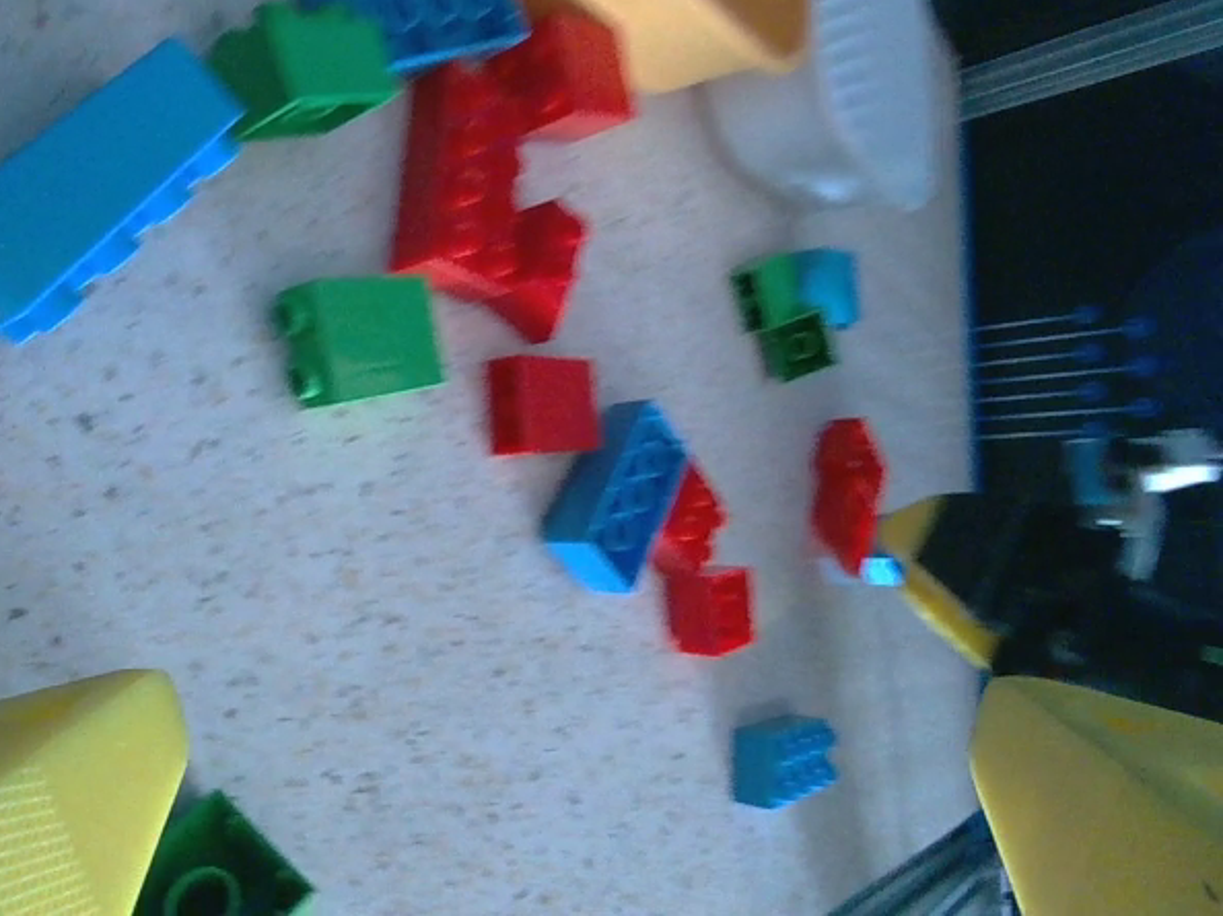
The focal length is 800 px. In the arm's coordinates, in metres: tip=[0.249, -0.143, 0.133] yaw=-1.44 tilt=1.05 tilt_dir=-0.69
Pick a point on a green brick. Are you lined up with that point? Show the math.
Green brick: at (215, 865)
Where the gripper would land, going straight down: (122, 637)
Error right in the image ~ 0.017 m
Error up in the image ~ -0.048 m
Image right, in the arm's axes = (cos(yaw), sin(yaw)) = (cos(-1.44), sin(-1.44)) = (0.130, -0.991)
Image up, in the arm's axes = (-sin(yaw), cos(yaw)) = (0.991, 0.130)
Move = error right * image right + error up * image up = 0.017 * (0.130, -0.991) + (-0.048) * (0.991, 0.130) = (-0.045, -0.023) m
Target = tip + move = (0.249, -0.143) + (-0.045, -0.023) = (0.204, -0.166) m
Distance to move = sqrt((-0.045)**2 + (-0.023)**2) = 0.051 m
Lined up (within 0.02 m)? 0.051 >= 0.02, so no
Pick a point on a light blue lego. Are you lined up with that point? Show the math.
Light blue lego: at (3, 262)
Where the gripper would land, going straight down: (122, 637)
Error right in the image ~ -0.038 m
Error up in the image ~ 0.065 m
Image right, in the arm's axes = (cos(yaw), sin(yaw)) = (cos(-1.44), sin(-1.44)) = (0.130, -0.991)
Image up, in the arm's axes = (-sin(yaw), cos(yaw)) = (0.991, 0.130)
Move = error right * image right + error up * image up = -0.038 * (0.130, -0.991) + 0.065 * (0.991, 0.130) = (0.059, 0.046) m
Target = tip + move = (0.249, -0.143) + (0.059, 0.046) = (0.308, -0.097) m
Distance to move = sqrt(0.059**2 + 0.046**2) = 0.075 m
Lined up (within 0.02 m)? 0.075 >= 0.02, so no
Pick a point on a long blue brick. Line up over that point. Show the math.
Long blue brick: at (443, 1)
Where the gripper would land, going straight down: (122, 637)
Error right in the image ~ 0.061 m
Error up in the image ~ 0.174 m
Image right, in the arm's axes = (cos(yaw), sin(yaw)) = (cos(-1.44), sin(-1.44)) = (0.130, -0.991)
Image up, in the arm's axes = (-sin(yaw), cos(yaw)) = (0.991, 0.130)
Move = error right * image right + error up * image up = 0.061 * (0.130, -0.991) + 0.174 * (0.991, 0.130) = (0.180, -0.038) m
Target = tip + move = (0.249, -0.143) + (0.180, -0.038) = (0.429, -0.181) m
Distance to move = sqrt(0.180**2 + (-0.038)**2) = 0.184 m
Already lined up (within 0.02 m)? 0.184 >= 0.02, so no
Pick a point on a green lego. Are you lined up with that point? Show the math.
Green lego: at (305, 71)
Where the gripper would land, going straight down: (122, 637)
Error right in the image ~ 0.015 m
Error up in the image ~ 0.126 m
Image right, in the arm's axes = (cos(yaw), sin(yaw)) = (cos(-1.44), sin(-1.44)) = (0.130, -0.991)
Image up, in the arm's axes = (-sin(yaw), cos(yaw)) = (0.991, 0.130)
Move = error right * image right + error up * image up = 0.015 * (0.130, -0.991) + 0.126 * (0.991, 0.130) = (0.127, 0.002) m
Target = tip + move = (0.249, -0.143) + (0.127, 0.002) = (0.376, -0.141) m
Distance to move = sqrt(0.127**2 + 0.002**2) = 0.127 m
Lined up (within 0.02 m)? 0.127 >= 0.02, so no
